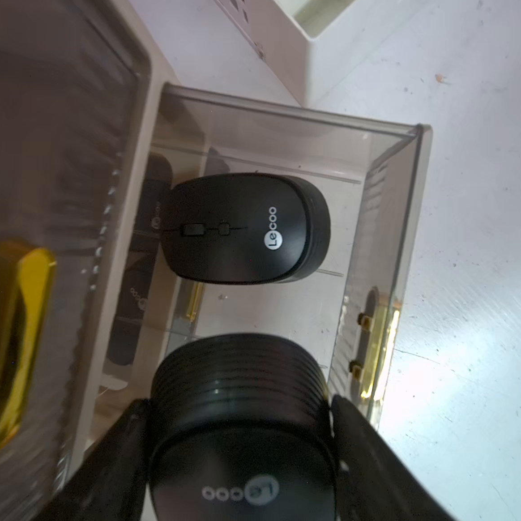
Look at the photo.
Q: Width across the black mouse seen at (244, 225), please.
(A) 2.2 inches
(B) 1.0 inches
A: (A)
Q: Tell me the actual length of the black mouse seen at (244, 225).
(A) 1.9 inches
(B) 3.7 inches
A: (B)
